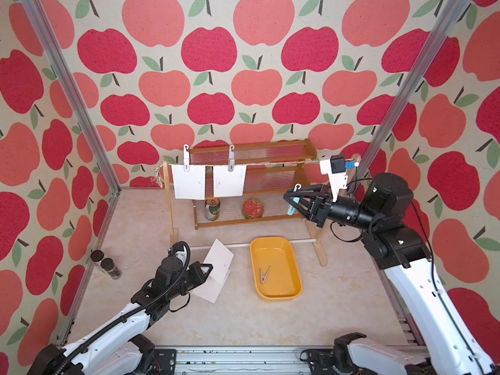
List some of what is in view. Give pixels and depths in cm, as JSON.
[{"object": "pink clothespin", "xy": [262, 278], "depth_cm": 91.5}, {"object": "aluminium base rail", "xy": [201, 371], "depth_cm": 74.2}, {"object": "yellow plastic tray", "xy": [276, 273], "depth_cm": 93.3}, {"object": "red lid tin", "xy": [252, 208], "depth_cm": 110.2}]
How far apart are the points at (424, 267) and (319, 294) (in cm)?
52.0
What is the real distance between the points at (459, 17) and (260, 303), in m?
1.049
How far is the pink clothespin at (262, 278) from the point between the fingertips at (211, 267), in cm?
21.7
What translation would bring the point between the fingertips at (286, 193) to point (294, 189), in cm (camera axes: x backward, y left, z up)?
0.9, -1.6, 0.9
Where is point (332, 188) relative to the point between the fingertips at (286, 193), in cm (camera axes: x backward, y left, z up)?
7.6, -7.4, 0.4
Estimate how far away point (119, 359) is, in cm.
58.1
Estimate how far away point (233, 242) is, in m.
1.030
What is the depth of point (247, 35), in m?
0.795
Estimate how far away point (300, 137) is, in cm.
107.3
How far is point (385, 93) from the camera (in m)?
0.917
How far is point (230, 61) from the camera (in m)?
0.854
